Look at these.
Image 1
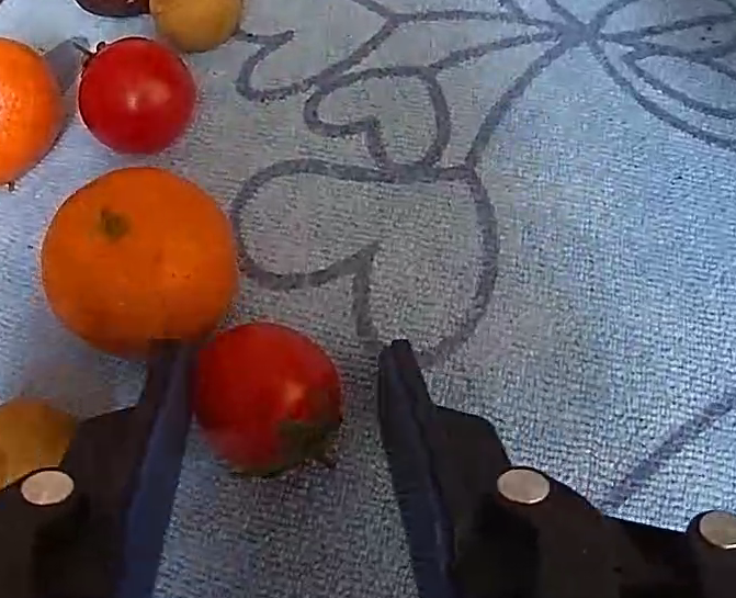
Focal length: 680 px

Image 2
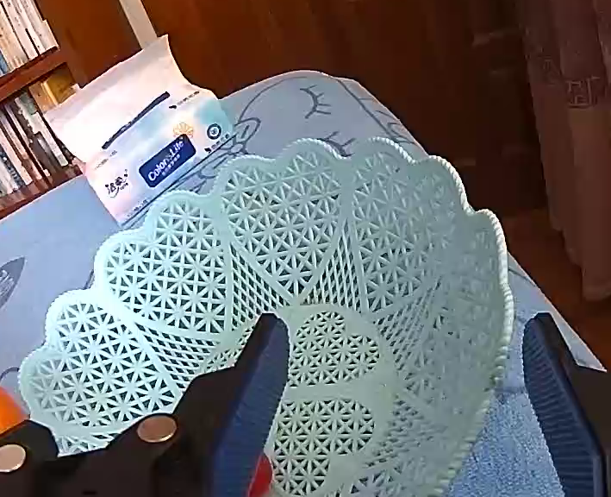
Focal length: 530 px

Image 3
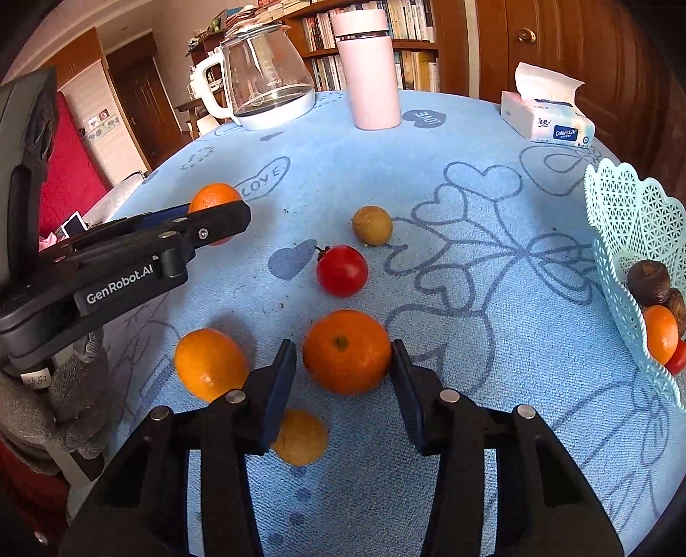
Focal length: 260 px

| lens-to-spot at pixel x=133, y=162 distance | 96.4 in. |
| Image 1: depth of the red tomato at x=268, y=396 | 4.5 in. |
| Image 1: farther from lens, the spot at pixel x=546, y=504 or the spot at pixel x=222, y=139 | The spot at pixel x=222, y=139. |
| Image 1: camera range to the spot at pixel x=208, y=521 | 4.9 in. |
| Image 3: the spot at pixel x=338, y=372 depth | 4.0 in. |
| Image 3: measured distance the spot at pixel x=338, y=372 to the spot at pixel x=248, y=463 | 2.8 in. |
